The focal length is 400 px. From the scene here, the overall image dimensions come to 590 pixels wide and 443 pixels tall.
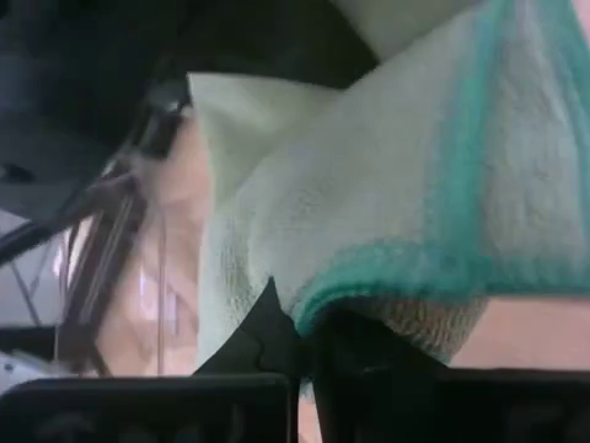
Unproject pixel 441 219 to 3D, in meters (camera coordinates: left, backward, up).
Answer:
(-0.037, -0.106, 0.000)

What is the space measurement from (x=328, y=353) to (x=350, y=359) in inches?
0.44

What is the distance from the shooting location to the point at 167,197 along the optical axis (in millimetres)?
417

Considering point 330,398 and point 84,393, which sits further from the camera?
point 330,398

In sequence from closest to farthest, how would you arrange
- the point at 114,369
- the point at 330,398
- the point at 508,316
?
1. the point at 330,398
2. the point at 508,316
3. the point at 114,369

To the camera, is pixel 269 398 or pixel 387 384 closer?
pixel 269 398

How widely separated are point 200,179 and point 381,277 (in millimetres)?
321

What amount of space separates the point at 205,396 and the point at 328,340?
0.045 metres

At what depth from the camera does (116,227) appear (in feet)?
1.484

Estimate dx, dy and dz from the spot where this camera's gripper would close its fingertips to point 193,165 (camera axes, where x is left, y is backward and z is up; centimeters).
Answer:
(10.4, -28.9, 7.6)

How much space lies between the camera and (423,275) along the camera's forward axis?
0.317ft

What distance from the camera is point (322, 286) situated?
9.4cm

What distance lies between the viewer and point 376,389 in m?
0.057

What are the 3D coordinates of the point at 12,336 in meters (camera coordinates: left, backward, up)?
(0.307, -0.400, -0.125)

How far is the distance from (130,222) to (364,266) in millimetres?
412

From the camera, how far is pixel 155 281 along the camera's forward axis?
1.339ft

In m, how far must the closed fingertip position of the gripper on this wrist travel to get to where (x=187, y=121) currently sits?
0.350

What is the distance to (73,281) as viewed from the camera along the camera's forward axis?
483mm

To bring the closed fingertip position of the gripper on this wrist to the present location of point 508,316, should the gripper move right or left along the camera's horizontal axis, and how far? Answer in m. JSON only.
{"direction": "right", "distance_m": 0.111}

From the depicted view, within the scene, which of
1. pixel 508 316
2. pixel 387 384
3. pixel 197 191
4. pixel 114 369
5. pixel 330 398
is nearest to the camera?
pixel 387 384

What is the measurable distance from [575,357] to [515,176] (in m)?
0.134

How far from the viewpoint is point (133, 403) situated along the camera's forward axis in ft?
0.109

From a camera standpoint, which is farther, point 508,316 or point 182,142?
point 182,142

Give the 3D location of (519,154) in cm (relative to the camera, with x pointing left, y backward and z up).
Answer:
(-6.3, -11.8, 1.9)

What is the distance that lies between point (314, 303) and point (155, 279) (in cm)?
35.7

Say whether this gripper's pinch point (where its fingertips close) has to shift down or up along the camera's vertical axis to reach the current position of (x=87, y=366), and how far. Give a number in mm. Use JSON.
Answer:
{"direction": "down", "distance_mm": 149}

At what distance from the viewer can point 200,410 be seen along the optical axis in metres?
0.034
